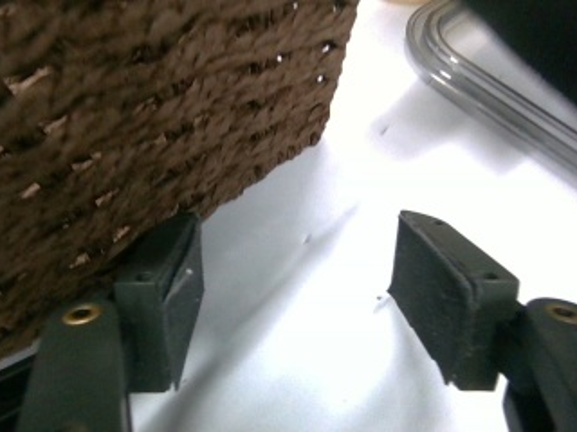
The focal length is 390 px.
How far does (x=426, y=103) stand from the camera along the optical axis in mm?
153

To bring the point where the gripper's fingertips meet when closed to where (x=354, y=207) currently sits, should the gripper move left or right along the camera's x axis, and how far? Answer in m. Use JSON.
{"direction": "right", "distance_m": 0.019}

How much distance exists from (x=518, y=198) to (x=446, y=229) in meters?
0.069

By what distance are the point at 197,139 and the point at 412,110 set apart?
0.093 meters

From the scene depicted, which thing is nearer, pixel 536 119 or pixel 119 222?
pixel 119 222

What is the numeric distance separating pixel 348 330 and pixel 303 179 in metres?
0.050

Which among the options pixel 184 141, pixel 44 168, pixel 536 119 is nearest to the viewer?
pixel 44 168

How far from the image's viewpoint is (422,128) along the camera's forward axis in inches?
5.76

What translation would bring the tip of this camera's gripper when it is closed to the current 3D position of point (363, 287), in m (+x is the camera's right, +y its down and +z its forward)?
(0.020, 0.013, 0.001)

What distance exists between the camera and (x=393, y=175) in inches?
5.32

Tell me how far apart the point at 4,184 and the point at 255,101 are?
58mm

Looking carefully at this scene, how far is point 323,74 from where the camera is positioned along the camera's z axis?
4.41 inches

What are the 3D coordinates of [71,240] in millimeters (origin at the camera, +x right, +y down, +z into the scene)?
(-47, 5, 82)

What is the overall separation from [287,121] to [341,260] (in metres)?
0.044

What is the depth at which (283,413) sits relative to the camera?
97 millimetres

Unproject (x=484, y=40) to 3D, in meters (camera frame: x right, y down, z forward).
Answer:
(0.083, -0.075, 0.172)

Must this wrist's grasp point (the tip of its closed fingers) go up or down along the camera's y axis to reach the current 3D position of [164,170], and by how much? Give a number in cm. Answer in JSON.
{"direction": "up", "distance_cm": 1.8}

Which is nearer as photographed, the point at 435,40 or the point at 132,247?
the point at 132,247

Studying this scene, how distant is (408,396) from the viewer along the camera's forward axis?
102mm

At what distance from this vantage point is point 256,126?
4.05 inches

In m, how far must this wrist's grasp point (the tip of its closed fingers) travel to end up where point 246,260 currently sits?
0.015

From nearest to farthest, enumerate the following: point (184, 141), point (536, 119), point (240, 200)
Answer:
point (184, 141)
point (240, 200)
point (536, 119)

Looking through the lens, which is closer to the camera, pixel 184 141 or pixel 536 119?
pixel 184 141

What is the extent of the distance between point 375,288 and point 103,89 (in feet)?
0.286

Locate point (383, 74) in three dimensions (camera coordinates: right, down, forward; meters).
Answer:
(0.037, -0.056, 0.158)

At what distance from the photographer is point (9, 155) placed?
59 millimetres

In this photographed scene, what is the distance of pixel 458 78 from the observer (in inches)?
6.19
